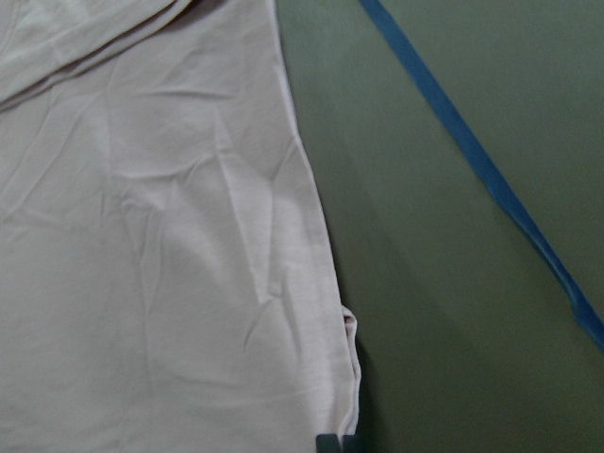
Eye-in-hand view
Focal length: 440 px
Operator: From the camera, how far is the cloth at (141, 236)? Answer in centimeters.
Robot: 24.8 cm
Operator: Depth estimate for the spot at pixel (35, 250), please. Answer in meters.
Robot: 0.263 m
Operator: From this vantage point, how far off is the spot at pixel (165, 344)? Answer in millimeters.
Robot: 235 mm
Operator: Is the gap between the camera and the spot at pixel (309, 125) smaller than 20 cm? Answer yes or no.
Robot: no
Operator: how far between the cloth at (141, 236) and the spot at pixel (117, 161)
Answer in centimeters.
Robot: 4.9 cm
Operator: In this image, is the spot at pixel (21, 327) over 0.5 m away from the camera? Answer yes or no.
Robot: no
